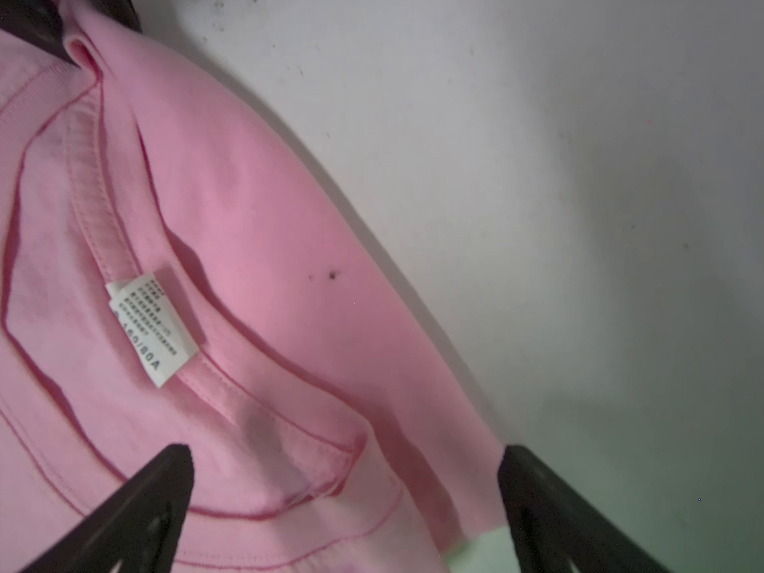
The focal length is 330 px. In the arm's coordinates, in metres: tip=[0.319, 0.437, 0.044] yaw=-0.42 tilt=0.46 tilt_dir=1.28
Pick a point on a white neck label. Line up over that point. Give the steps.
White neck label: pixel (152, 333)
Where the gripper would land: (342, 425)
Offset right in the picture: about -0.064 m
Offset up in the picture: about 0.032 m
Picture right, in the arm's axes = (cos(yaw), sin(yaw)) = (cos(-0.42), sin(-0.42)) = (0.913, -0.408)
Picture up, in the arm's axes = (-sin(yaw), cos(yaw)) = (0.408, 0.913)
Move = offset right * picture right + offset up * picture up = -0.064 * (0.913, -0.408) + 0.032 * (0.408, 0.913) = (-0.045, 0.055) m
Goal = tip + move = (0.319, 0.437) + (-0.045, 0.055) = (0.274, 0.492) m
Distance to move = sqrt((-0.045)^2 + 0.055^2) = 0.071 m
Lined up already (within 0.02 m)? 0.071 >= 0.02, so no
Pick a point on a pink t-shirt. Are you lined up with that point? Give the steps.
Pink t-shirt: pixel (220, 208)
Where the gripper would land: (342, 425)
Offset right in the picture: about -0.043 m
Offset up in the picture: about 0.072 m
Picture right, in the arm's axes = (cos(yaw), sin(yaw)) = (cos(-0.42), sin(-0.42)) = (0.913, -0.408)
Picture up, in the arm's axes = (-sin(yaw), cos(yaw)) = (0.408, 0.913)
Move = offset right * picture right + offset up * picture up = -0.043 * (0.913, -0.408) + 0.072 * (0.408, 0.913) = (-0.010, 0.083) m
Goal = tip + move = (0.319, 0.437) + (-0.010, 0.083) = (0.309, 0.520) m
Distance to move = sqrt((-0.010)^2 + 0.083^2) = 0.084 m
Lined up (within 0.02 m)? 0.084 >= 0.02, so no
